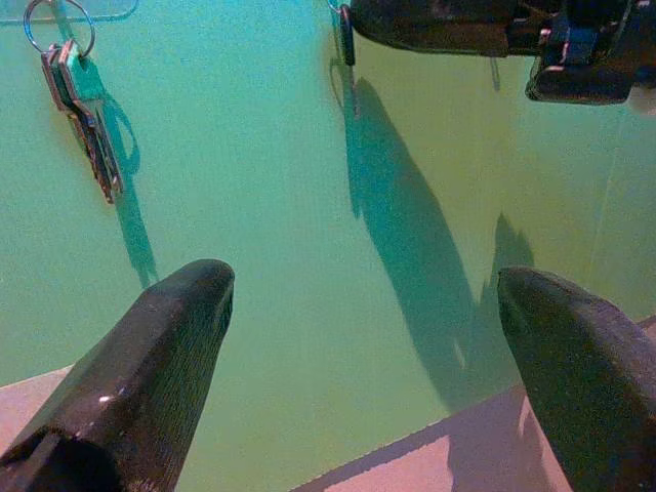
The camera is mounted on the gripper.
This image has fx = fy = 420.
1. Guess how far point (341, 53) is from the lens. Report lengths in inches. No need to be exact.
About 8 in.
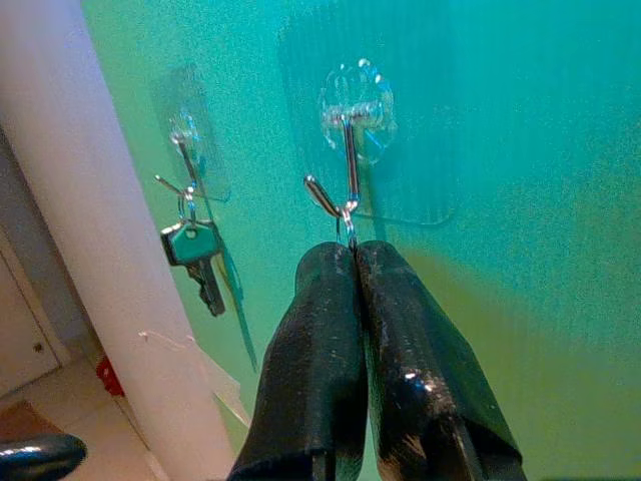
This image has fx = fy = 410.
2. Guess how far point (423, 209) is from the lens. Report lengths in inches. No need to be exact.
About 4 in.
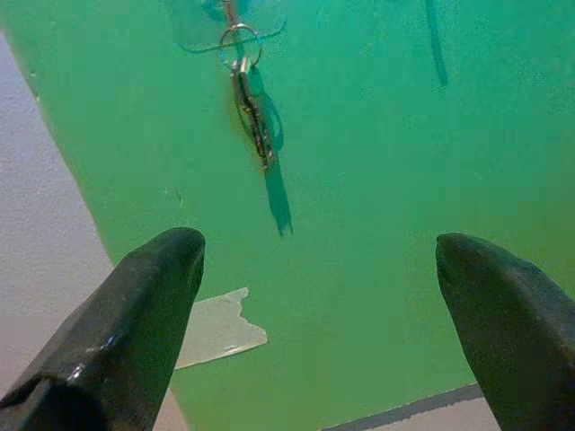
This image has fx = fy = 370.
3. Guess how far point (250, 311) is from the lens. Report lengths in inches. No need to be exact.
About 10 in.
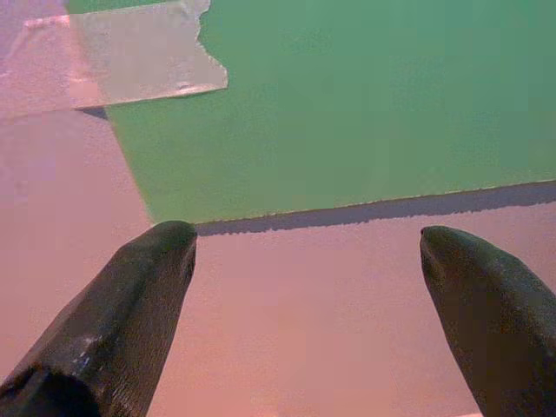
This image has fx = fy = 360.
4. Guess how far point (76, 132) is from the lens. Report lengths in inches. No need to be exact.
About 9 in.
